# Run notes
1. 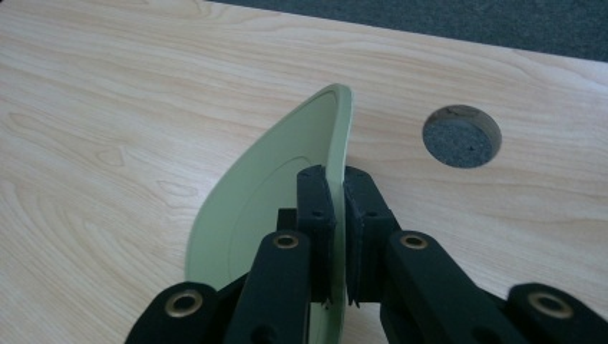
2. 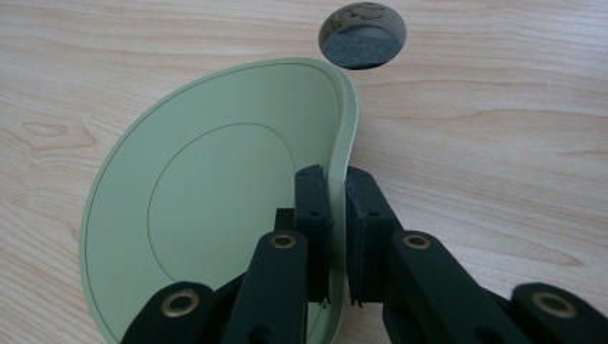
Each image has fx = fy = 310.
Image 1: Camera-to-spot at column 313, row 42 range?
27.0 cm
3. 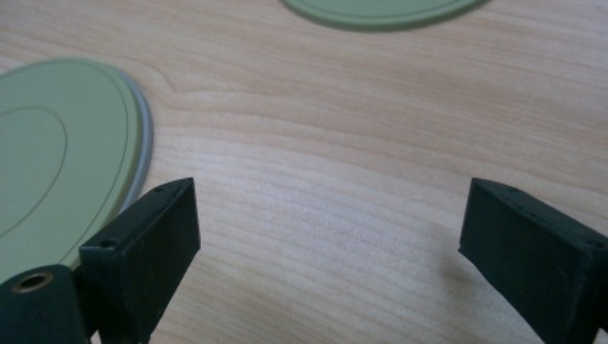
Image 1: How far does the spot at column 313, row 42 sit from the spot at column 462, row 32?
103.5 cm
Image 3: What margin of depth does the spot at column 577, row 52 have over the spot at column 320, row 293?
2.4 cm
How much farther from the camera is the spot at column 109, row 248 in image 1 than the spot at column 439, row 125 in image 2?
6.8 cm
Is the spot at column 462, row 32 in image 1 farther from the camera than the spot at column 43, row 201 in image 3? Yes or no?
yes
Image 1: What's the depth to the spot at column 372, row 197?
8.9 cm
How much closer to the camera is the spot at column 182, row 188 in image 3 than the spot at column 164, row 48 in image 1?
21.3 cm
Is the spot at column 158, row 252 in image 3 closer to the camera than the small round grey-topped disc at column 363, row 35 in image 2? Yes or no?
yes
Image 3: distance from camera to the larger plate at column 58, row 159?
15.5 cm
